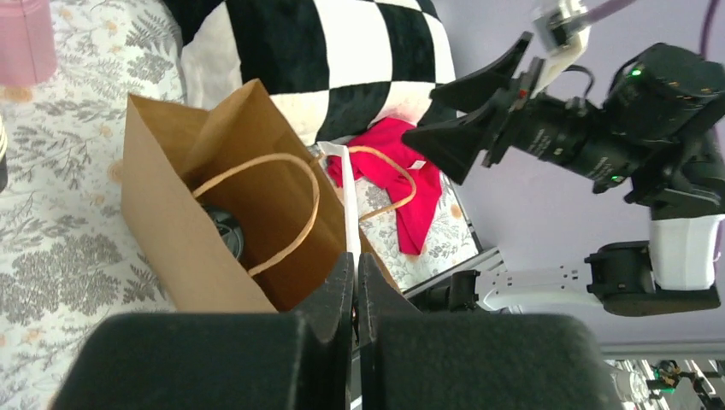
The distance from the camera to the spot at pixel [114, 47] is 0.59m.
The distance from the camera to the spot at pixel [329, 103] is 0.64m.
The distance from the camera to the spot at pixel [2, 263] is 0.43m.
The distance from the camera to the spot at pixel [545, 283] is 0.58m.
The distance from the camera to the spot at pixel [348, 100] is 0.67m.
